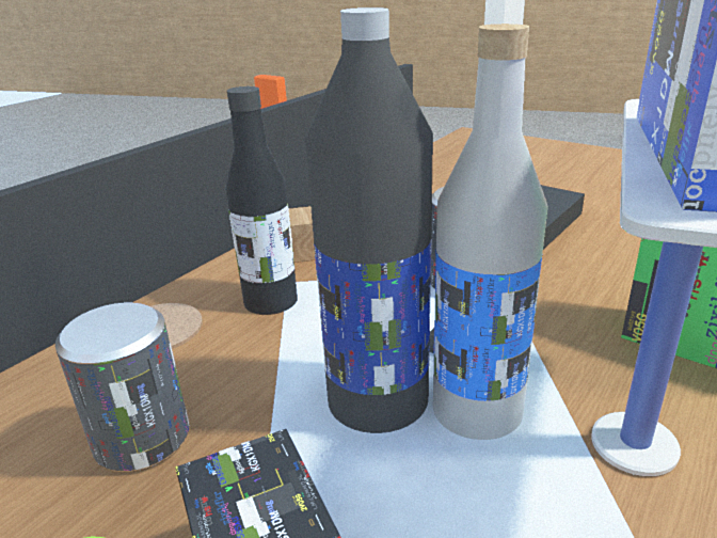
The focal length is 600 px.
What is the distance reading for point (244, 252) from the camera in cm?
61.3

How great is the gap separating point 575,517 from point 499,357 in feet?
0.39

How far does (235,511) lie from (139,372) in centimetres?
13.8

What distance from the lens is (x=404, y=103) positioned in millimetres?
379

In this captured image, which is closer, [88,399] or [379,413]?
[88,399]

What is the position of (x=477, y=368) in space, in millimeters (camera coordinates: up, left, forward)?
(-74, -88, 436)

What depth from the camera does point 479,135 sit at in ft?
1.25

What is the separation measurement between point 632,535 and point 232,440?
0.986 feet

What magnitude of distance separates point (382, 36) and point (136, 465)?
1.159 ft

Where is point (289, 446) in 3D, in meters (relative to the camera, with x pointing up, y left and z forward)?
(-0.111, 0.043, 0.374)

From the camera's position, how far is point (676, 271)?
0.37 m

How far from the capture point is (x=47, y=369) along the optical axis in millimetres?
578

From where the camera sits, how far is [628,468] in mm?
429

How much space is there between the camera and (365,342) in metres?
0.44

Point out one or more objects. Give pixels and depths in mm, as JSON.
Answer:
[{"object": "can", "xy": [124, 385], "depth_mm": 419}, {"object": "bottle", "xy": [371, 232], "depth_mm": 395}]

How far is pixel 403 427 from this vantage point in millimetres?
484

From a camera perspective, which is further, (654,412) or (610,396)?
(610,396)
